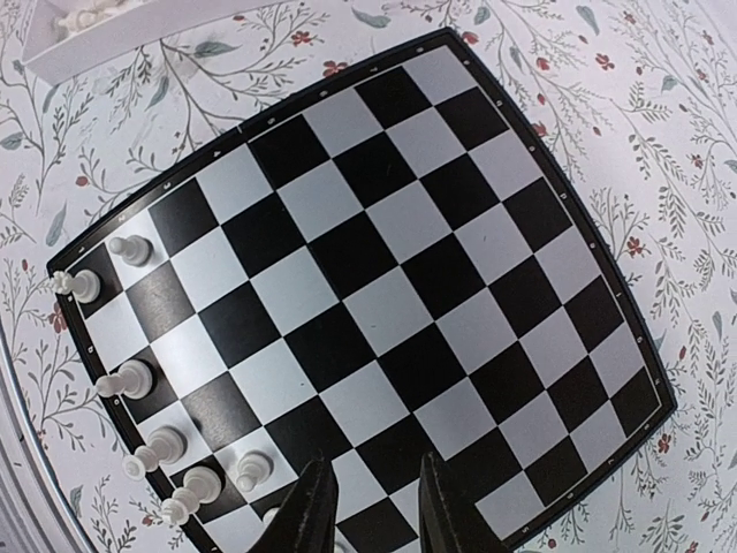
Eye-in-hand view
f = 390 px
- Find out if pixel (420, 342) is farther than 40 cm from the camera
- No
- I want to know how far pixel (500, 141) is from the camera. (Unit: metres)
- Approximately 0.197 m.
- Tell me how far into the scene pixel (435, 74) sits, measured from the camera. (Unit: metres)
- It's roughly 0.200 m from the lens.
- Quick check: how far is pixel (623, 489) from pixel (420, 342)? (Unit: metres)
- I'd say 0.180 m.
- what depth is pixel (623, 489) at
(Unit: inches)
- The depth is 7.7 in.
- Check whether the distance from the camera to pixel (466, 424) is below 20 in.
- Yes
